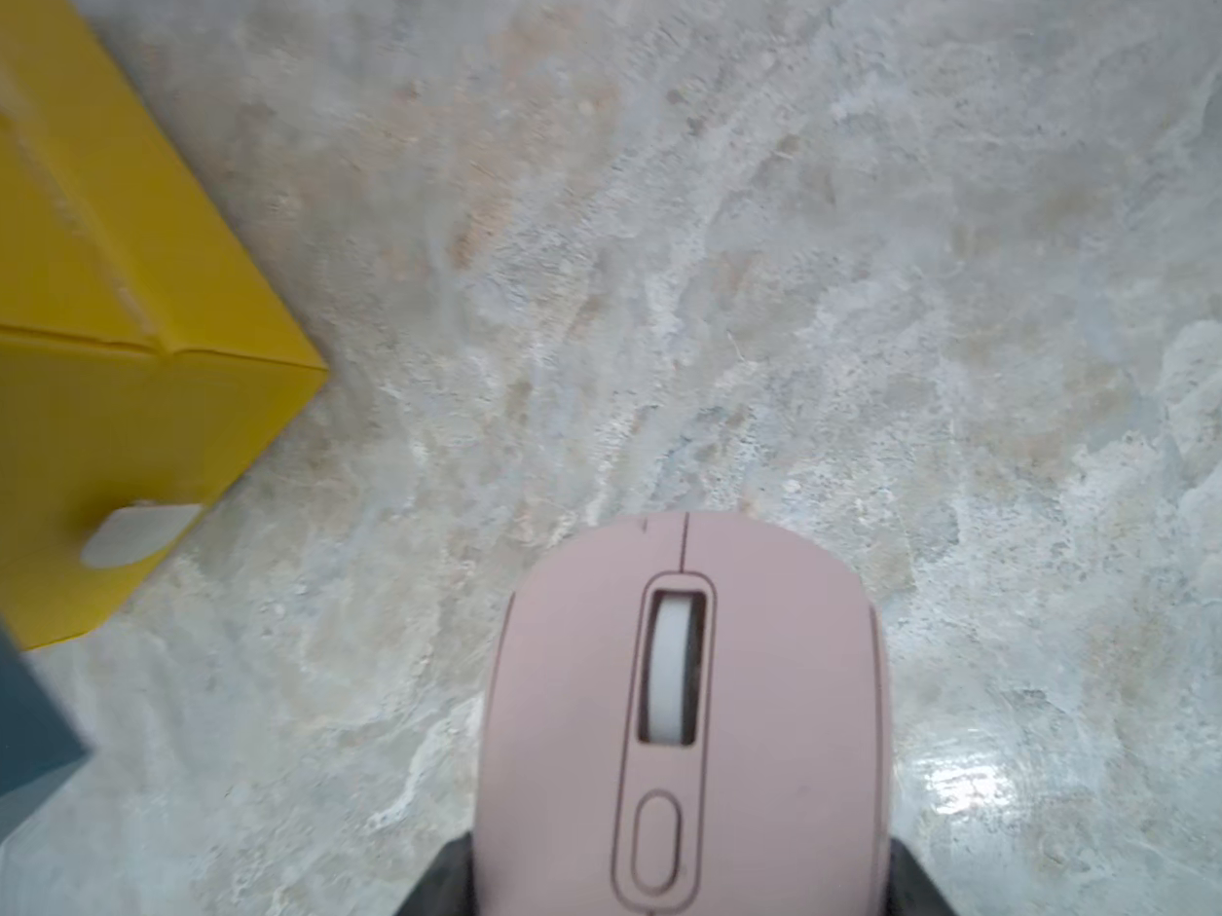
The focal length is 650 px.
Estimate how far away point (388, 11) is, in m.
0.26
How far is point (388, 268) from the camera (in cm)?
27.5
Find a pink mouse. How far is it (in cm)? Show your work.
Location: (685, 740)
Edges: (477, 799), (886, 799)
Size in pixels = 886 - 477 = 409 px
Actual size ≈ 5.6 cm
Depth = focal length · actual size / size in pixels = 650 · 5.6 / 409 = 8.9 cm
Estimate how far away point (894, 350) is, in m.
0.23
